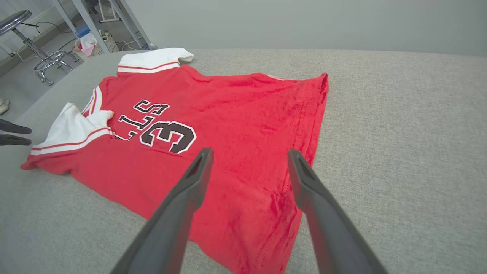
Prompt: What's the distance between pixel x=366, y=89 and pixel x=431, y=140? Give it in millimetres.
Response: 95

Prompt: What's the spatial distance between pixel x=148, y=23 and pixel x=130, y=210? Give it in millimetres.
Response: 753

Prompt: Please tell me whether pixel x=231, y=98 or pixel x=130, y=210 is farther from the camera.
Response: pixel x=231, y=98

